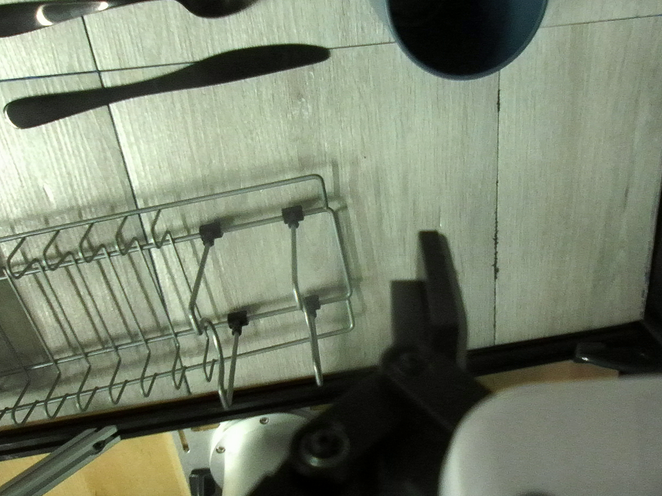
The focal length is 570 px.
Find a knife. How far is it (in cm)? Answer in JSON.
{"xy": [235, 65], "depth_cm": 42.5}
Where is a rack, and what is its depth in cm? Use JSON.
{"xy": [84, 315], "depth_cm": 49.6}
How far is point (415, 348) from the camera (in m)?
0.111
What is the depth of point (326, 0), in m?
0.418
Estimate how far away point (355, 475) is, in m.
0.097
